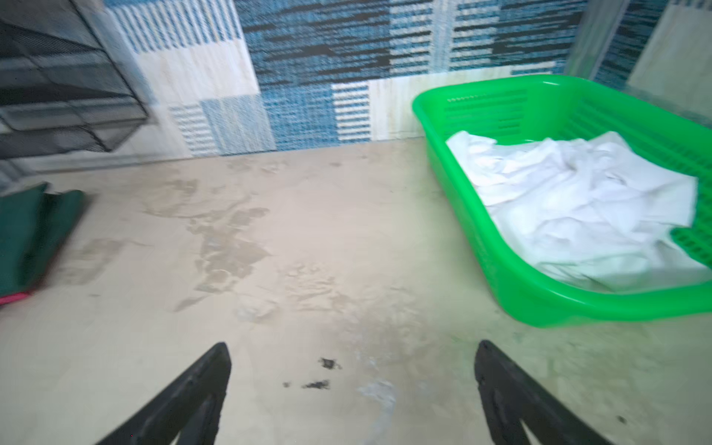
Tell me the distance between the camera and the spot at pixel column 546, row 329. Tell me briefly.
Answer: Maybe 23 cm.
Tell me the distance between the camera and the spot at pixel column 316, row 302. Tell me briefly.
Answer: Maybe 27 cm.
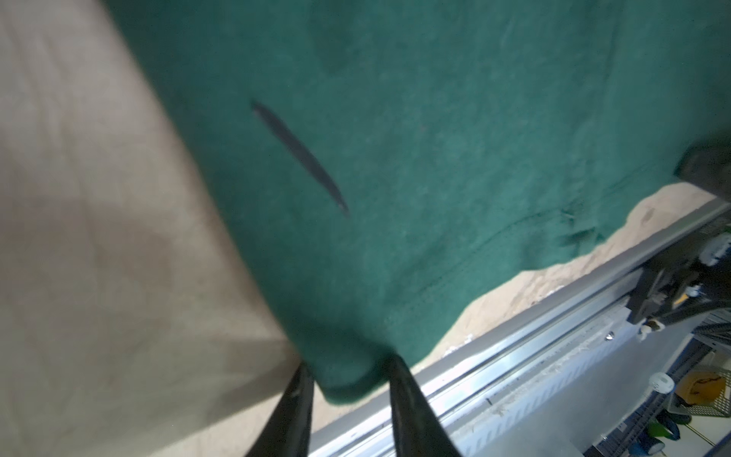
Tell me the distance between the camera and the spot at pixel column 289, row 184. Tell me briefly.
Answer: Maybe 6 cm.
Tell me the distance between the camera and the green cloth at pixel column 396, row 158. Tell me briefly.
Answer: Maybe 7 cm.
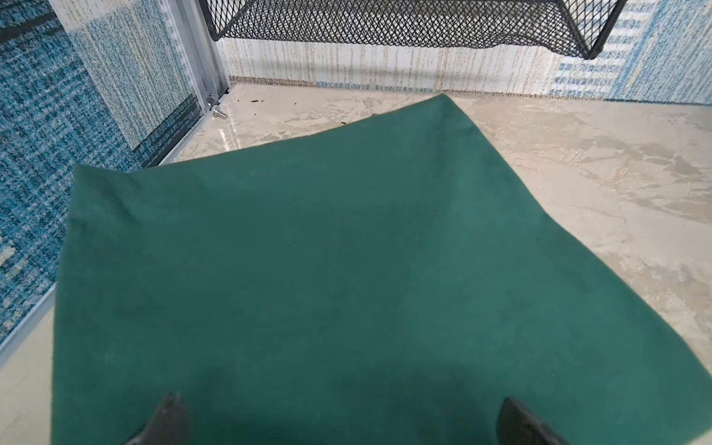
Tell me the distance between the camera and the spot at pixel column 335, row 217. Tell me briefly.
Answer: Maybe 18 cm.
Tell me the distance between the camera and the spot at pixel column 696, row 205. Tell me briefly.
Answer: Maybe 26 cm.
